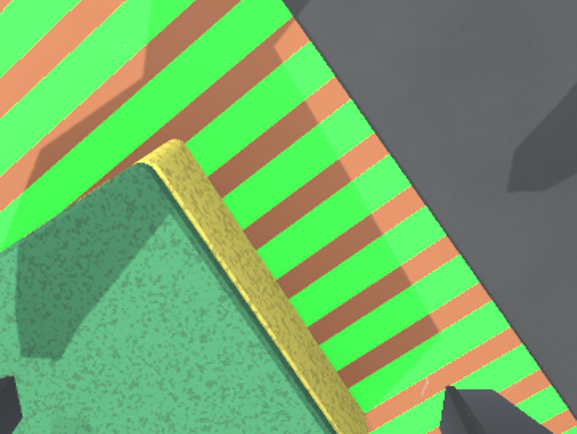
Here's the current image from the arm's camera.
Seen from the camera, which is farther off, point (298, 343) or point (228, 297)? Point (298, 343) is further.
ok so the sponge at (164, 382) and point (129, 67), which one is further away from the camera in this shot I'd go with point (129, 67).
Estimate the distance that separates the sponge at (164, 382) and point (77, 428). roughly 2.5 centimetres
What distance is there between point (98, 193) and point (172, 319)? Best guess: 3.0 centimetres.
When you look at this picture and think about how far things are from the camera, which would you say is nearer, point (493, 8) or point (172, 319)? Should be point (172, 319).
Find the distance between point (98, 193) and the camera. I'd estimate 10.5 centimetres.
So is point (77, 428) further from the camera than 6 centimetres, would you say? Yes
